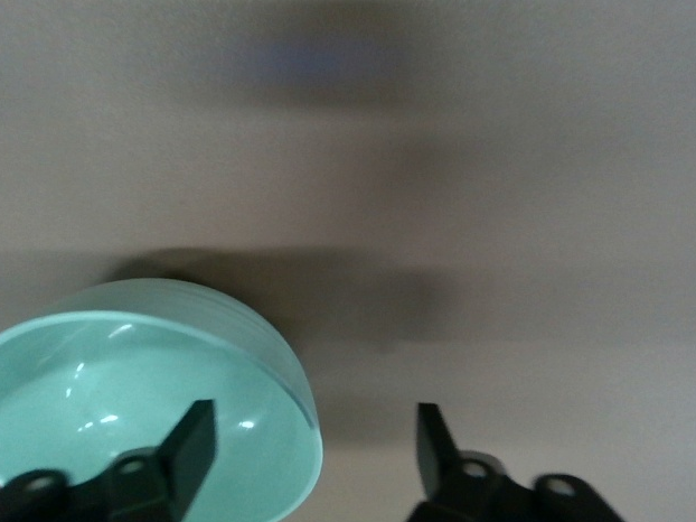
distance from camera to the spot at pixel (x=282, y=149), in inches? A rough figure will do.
~7 inches
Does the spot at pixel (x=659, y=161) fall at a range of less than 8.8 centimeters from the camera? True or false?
False
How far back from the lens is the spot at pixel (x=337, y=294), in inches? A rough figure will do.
~8 inches
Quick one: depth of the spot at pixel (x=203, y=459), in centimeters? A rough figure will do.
~14 centimeters
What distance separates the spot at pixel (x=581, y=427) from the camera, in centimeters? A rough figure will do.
~24 centimeters
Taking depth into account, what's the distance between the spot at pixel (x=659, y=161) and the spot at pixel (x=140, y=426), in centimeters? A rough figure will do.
~26 centimeters
